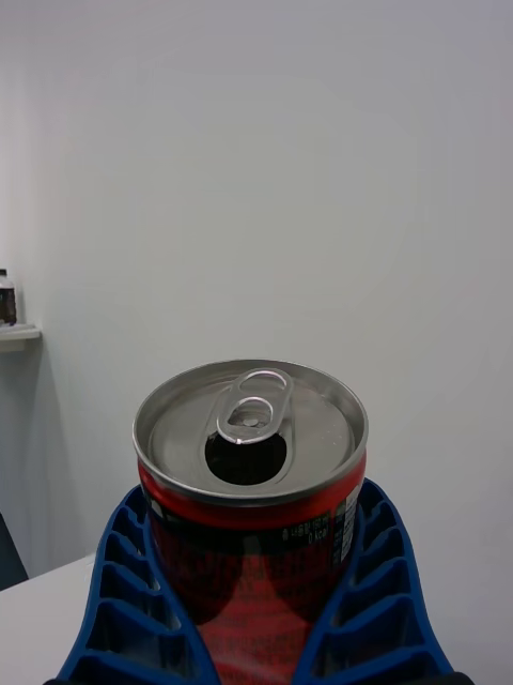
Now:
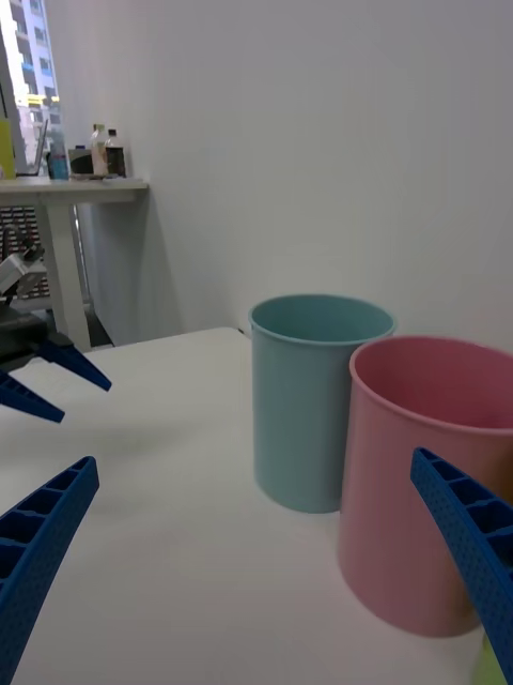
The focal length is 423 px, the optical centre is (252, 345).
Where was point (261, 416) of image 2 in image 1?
out of view
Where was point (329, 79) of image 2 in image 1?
[268, 251]
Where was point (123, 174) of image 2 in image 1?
[12, 320]
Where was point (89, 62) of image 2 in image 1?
out of view
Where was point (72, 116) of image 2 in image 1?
out of view
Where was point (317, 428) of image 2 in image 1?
out of view
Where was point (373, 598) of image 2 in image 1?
out of view
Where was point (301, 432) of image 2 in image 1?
out of view
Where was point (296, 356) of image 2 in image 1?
out of view
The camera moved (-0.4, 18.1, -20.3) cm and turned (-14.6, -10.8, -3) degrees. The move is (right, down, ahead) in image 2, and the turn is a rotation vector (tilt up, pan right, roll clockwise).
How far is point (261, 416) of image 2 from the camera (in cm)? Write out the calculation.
In image 1: out of view, so can't triangulate
Depth ~ 48.6 cm
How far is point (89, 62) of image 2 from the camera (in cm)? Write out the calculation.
In image 1: out of view, so can't triangulate
Depth ~ 182.5 cm
